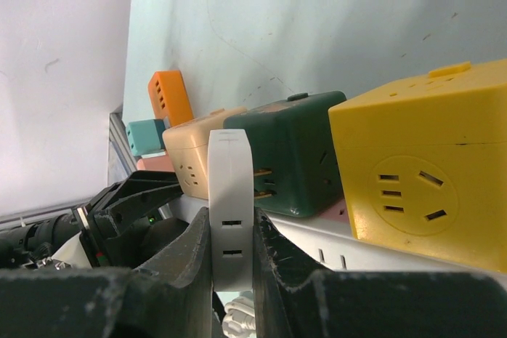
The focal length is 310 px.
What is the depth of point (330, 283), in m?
0.040
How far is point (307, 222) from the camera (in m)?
0.169
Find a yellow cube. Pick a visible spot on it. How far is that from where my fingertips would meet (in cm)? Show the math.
Where the fingertips would meet: pixel (233, 211), depth ~ 14.9 cm
Yellow cube: pixel (436, 136), depth ~ 9.7 cm
Ahead = object depth - fingertip depth = 9.7 - 14.9 = -5.2 cm
Right of the fingertips ~ 6.4 cm
Down from the fingertips ~ -2.9 cm
Distance = sqrt(ahead**2 + right**2 + down**2) = sqrt((-5.2)**2 + 6.4**2 + (-2.9)**2) = 8.7 cm
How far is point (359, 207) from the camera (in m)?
0.130
